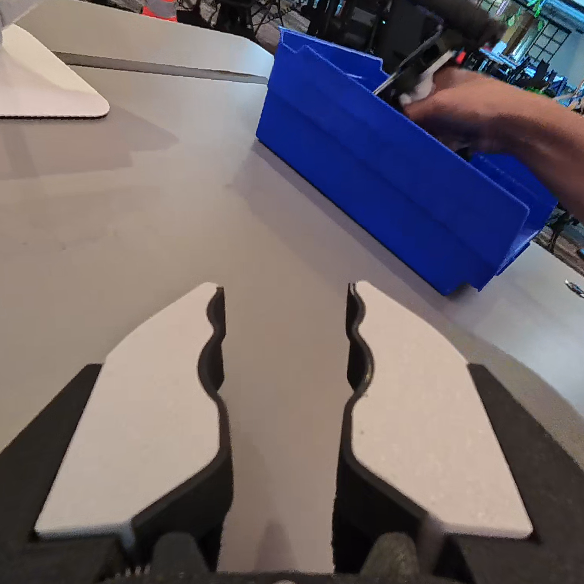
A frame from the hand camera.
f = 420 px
Prompt: I need to know if the grey desk seen at 61,250 is closer than 50 centimeters to the camera. Write 1 for yes and 0 for no.
Response: 1

Prompt: Give me the depth of the blue bin seen at 374,164.
Response: approximately 38.7 centimeters

Prompt: What depth does the camera see the spot at pixel 524,147 at?
Response: approximately 38.2 centimeters

